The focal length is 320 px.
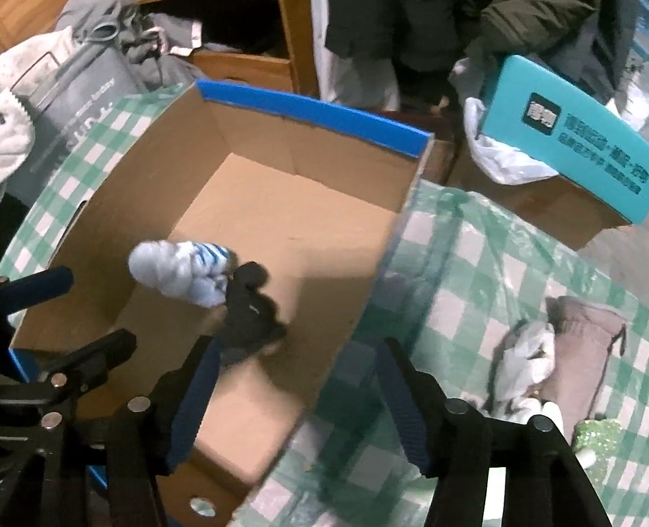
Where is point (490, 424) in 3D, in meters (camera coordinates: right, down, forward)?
(0.045, 0.042, 0.067)

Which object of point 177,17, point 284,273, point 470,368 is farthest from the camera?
point 177,17

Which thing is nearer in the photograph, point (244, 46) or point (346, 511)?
point (346, 511)

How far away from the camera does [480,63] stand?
0.341 m

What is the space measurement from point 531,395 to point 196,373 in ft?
0.759

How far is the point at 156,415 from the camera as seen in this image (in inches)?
2.69

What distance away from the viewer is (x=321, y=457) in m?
0.215

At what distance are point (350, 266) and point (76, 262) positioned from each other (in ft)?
0.813

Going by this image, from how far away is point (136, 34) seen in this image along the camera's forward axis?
0.576 m

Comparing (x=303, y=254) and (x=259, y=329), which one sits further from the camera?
(x=303, y=254)

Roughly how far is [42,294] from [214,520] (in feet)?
0.619

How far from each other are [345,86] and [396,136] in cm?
53.4

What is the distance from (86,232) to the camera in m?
0.213

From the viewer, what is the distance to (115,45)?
0.384 meters

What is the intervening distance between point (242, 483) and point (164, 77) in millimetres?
917

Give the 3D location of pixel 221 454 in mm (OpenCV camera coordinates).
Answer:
(-85, 164, 225)

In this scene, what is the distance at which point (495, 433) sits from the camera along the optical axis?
7.1 centimetres

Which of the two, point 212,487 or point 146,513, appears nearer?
point 146,513

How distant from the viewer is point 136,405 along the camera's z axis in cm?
6.9

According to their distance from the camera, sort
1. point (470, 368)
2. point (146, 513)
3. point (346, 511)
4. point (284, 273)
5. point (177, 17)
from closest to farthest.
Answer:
point (146, 513), point (346, 511), point (470, 368), point (284, 273), point (177, 17)

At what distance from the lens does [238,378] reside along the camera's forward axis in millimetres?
252

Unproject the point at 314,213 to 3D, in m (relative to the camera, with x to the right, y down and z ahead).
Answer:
(-0.010, -0.050, 0.308)

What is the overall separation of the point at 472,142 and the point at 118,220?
470 mm
